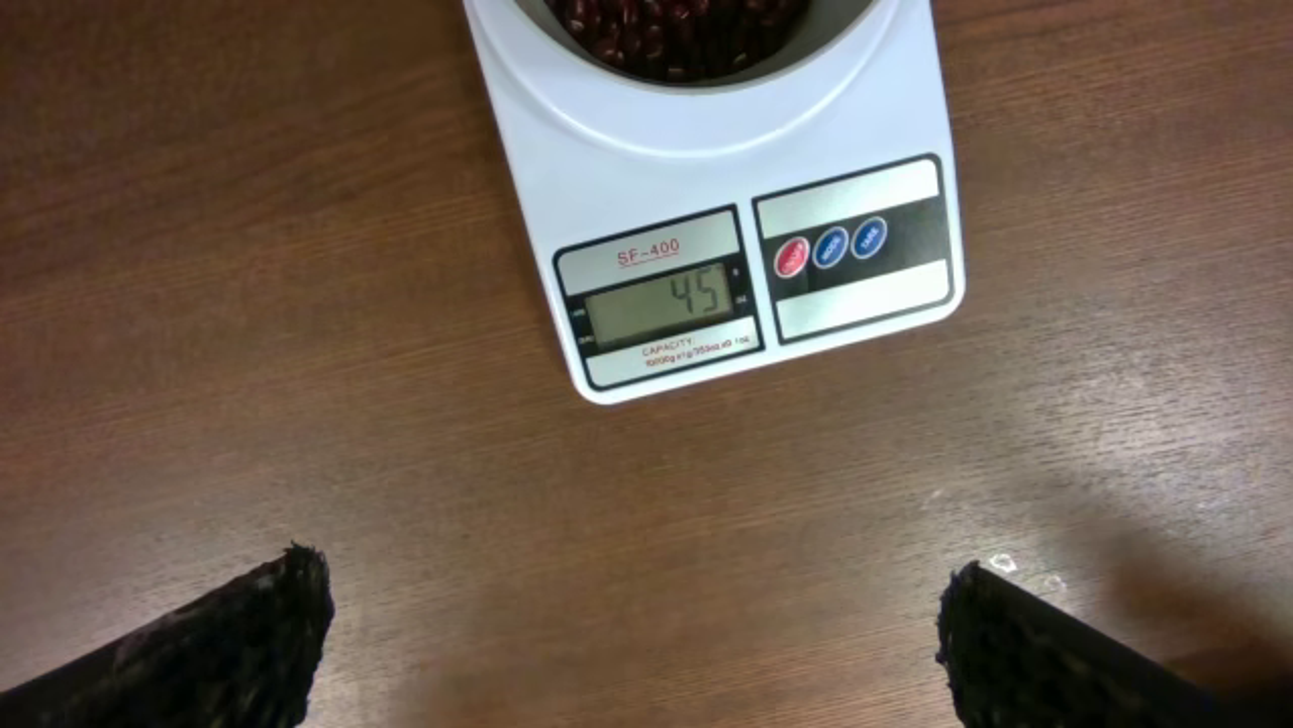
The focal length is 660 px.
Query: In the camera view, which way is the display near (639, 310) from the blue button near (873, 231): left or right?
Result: left
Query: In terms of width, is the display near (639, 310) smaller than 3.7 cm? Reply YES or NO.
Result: YES
